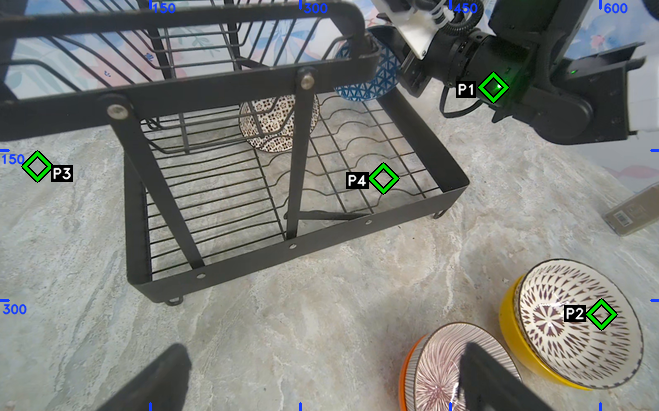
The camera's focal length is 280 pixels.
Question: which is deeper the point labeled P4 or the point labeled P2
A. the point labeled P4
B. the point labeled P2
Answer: A. the point labeled P4

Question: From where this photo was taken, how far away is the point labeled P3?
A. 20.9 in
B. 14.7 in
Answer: B. 14.7 in

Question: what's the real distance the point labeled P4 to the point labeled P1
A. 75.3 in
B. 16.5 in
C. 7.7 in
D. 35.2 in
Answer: C. 7.7 in

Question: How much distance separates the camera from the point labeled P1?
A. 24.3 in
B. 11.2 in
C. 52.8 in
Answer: B. 11.2 in

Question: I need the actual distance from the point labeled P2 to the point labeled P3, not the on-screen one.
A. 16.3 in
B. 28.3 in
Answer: B. 28.3 in

